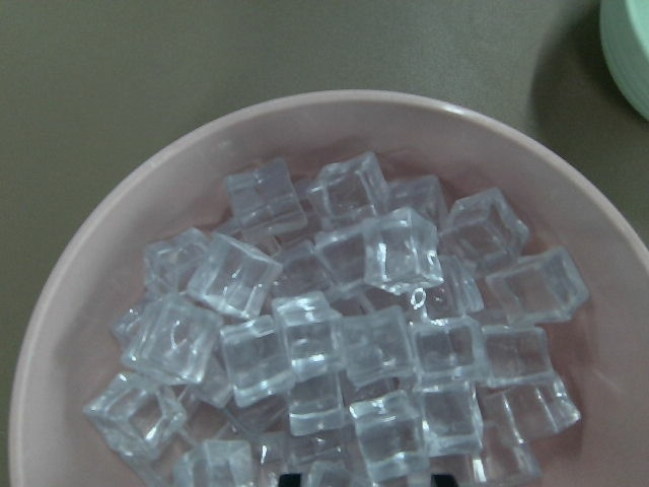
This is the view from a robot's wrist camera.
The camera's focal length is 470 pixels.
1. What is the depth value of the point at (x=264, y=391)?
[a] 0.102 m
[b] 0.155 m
b
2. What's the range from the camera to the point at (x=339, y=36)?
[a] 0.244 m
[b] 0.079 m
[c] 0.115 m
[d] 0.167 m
a
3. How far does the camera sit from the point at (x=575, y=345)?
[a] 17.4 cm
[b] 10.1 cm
a
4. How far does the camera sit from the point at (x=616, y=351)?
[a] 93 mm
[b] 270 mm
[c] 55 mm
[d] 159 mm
d
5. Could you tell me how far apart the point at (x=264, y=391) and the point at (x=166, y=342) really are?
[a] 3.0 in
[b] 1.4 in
b
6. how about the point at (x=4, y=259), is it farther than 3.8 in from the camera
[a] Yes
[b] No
a
